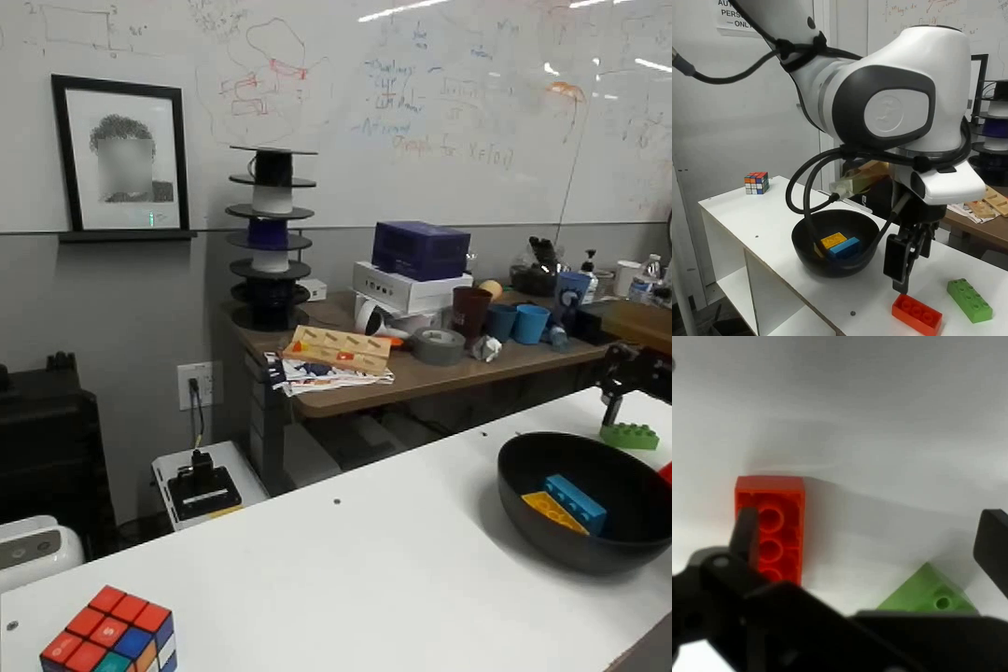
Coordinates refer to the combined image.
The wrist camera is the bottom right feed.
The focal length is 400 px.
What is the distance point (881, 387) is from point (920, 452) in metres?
0.040

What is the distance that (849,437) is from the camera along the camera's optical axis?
0.207m

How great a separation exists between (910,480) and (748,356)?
0.104 meters

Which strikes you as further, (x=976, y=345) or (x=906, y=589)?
(x=906, y=589)

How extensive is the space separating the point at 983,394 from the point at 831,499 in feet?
0.300

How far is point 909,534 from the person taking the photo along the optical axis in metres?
0.233

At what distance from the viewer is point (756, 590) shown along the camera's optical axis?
9.4 cm

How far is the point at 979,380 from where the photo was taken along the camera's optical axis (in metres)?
0.206

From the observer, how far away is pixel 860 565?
0.236 m

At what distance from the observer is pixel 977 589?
25.3cm

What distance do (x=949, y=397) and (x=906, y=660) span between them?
16.1 cm

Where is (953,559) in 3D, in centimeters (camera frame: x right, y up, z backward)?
(6.4, -3.2, -24.3)

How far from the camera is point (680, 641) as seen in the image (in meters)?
0.110

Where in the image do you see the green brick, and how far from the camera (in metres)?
(923, 593), 0.230 metres

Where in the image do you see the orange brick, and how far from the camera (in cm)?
[772,542], 20.1 cm

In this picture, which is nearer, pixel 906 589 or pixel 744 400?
pixel 744 400

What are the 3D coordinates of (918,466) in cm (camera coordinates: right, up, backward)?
(4.1, 2.0, -21.8)

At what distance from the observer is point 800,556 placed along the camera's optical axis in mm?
203
